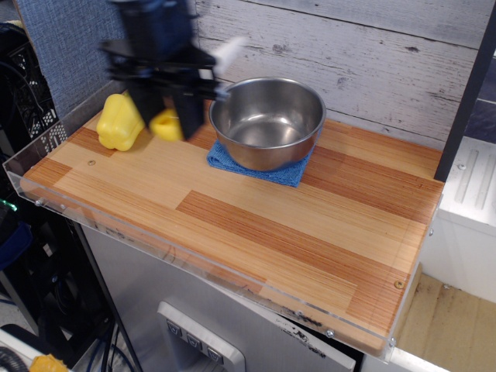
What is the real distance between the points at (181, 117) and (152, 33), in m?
0.064
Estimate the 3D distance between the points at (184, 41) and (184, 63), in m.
0.032
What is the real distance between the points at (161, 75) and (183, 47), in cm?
2.7
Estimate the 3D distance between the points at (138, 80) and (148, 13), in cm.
6.2
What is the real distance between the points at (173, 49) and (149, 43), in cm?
2.1
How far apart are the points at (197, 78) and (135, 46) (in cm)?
4.8
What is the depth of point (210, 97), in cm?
33.7
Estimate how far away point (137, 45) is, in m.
0.330
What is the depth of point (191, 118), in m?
0.351
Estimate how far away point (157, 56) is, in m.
0.327
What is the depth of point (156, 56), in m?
0.328
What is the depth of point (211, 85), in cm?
33.1
